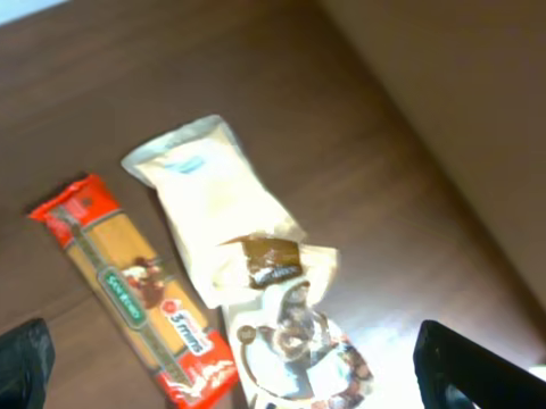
Input: What distance is point x=199, y=113 from the camera at? No need to be exact.
Output: Approx. 53 centimetres.
Input: Give me the depth of point x=63, y=52. No need to be exact.
Output: Approx. 50 centimetres.
Input: Between point x=275, y=155 and point x=269, y=339, which is further from where the shot was taken?
Output: Point x=275, y=155.
Input: what's the real distance point x=275, y=155 to point x=456, y=390
No need to be exact.
Output: Approx. 47 centimetres.
Input: i need the depth for point x=282, y=323
No need to be exact.
Output: Approx. 44 centimetres.
Input: In this picture, how far from the camera is point x=456, y=390? No need to be exact.
Output: Approx. 8 centimetres.
Input: Checking: how far is point x=181, y=384 from my camera right now? No need to be exact.
Output: Approx. 40 centimetres.
Input: distance from point x=63, y=52 to point x=282, y=323? No need to be exact.
Output: Approx. 48 centimetres.
